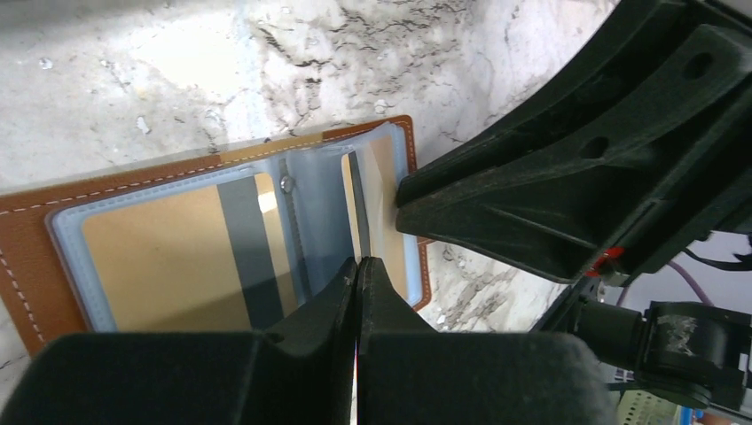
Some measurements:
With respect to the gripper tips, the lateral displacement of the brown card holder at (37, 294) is 0.08 meters to the left.
